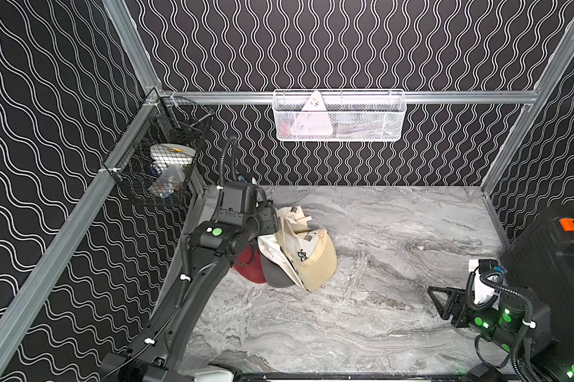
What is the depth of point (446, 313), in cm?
60.8
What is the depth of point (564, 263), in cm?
74.5
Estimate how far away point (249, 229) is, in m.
0.598
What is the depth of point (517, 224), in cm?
108.6
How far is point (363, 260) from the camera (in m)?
1.018
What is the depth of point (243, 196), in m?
0.558
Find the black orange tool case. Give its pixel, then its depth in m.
(560, 251), 0.756 m
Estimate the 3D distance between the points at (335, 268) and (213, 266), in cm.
53.7
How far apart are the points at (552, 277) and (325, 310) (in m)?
0.610
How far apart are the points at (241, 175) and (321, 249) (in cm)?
39.1
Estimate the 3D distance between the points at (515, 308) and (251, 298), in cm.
71.0
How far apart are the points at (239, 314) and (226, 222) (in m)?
0.440
